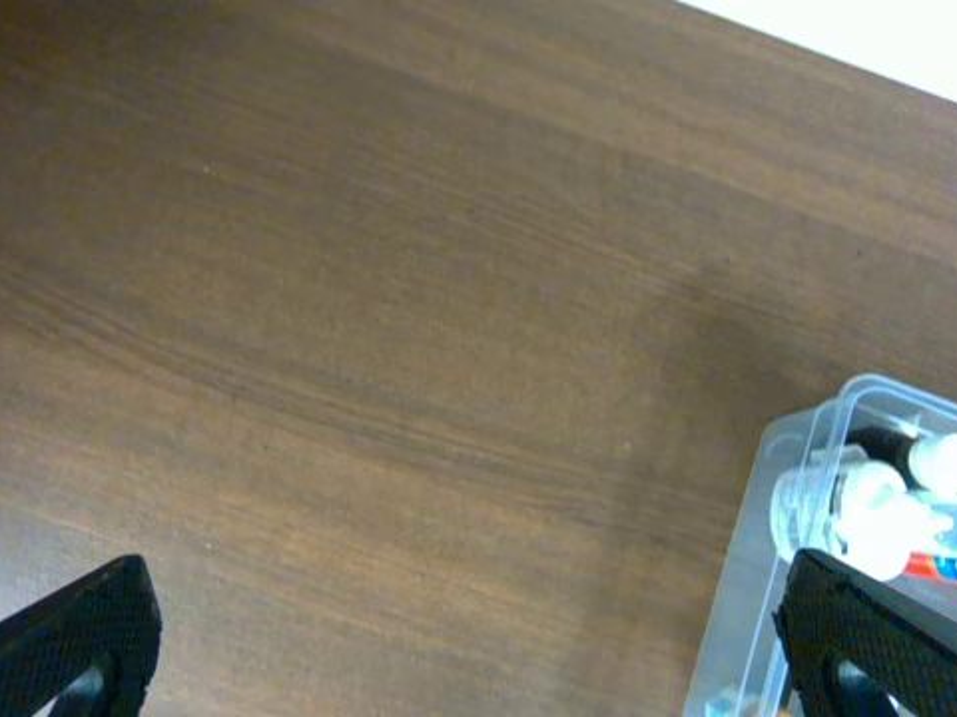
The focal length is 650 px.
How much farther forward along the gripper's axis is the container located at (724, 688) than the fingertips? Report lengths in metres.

About 0.204 metres.

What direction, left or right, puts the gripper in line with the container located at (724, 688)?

Right, that's it.

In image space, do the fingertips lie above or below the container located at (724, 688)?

The fingertips appear above the container located at (724, 688) in the picture.

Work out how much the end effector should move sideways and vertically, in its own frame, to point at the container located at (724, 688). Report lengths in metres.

It's 0.158 metres right and 0.295 metres down.

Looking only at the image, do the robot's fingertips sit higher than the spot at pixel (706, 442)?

No.

